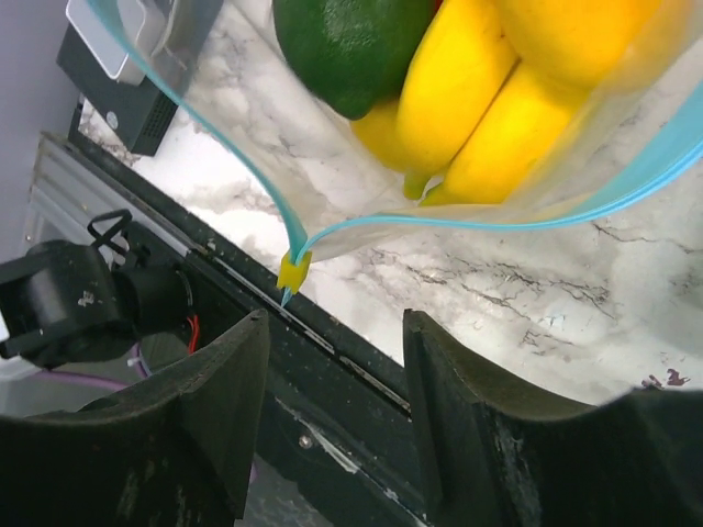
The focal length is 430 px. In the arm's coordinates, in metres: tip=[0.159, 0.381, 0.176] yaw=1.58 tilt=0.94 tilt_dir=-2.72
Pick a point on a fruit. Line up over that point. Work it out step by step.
Fruit: at (349, 49)
Going straight down, the gripper lands at: (464, 286)
Gap right in the picture ≈ 0.008 m (as if seen from straight overhead; perspective puts the point's pixel left of the landing spot)
Gap up in the picture ≈ 0.091 m
Picture right, in the arm's axes = (cos(yaw), sin(yaw)) = (cos(1.58), sin(1.58)) = (-0.009, 1.000)
Picture up, in the arm's axes = (-sin(yaw), cos(yaw)) = (-1.000, -0.009)
Move = gap right × picture right + gap up × picture up = 0.008 × (-0.009, 1.000) + 0.091 × (-1.000, -0.009) = (-0.091, 0.007) m
Target = tip + move = (0.159, 0.381) + (-0.091, 0.007) = (0.068, 0.388) m
Length of the move = √((-0.091)² + 0.007²) = 0.091 m
Lined up before moving (within 0.02 m)? 0.091 ≥ 0.02, so no
